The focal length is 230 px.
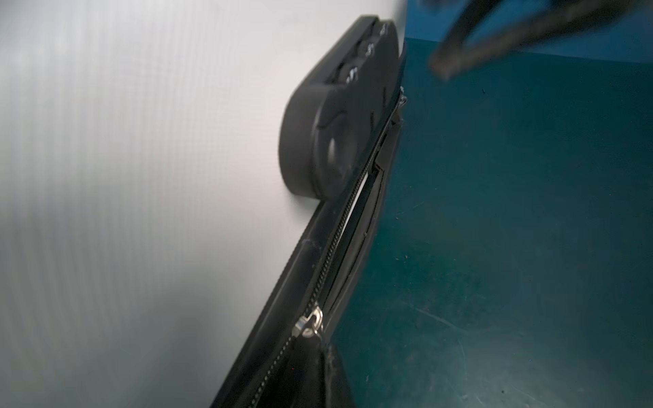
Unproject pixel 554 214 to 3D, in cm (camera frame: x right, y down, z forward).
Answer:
(21.9, -0.2, 21.5)

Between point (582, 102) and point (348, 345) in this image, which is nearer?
point (348, 345)

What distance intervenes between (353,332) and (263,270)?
138mm

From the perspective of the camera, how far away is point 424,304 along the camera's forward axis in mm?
186

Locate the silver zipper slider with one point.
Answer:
(310, 323)

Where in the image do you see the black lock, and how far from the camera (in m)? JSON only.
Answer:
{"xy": [336, 123], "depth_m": 0.065}

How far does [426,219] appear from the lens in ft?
0.742

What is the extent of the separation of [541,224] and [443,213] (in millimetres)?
85

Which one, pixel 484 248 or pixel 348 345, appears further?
pixel 484 248

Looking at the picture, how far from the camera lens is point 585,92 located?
0.303 meters

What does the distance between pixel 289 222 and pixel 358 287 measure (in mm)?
142

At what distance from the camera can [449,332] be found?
0.570 feet

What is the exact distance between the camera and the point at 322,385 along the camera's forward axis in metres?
0.061

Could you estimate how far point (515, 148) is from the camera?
0.863 feet

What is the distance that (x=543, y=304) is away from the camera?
177 millimetres

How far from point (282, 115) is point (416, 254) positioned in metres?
0.184

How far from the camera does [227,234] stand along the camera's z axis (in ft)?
0.180

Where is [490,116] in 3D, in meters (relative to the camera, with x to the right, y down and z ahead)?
(0.219, -0.121, 0.296)

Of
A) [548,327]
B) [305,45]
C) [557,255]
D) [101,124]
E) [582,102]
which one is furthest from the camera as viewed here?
[582,102]
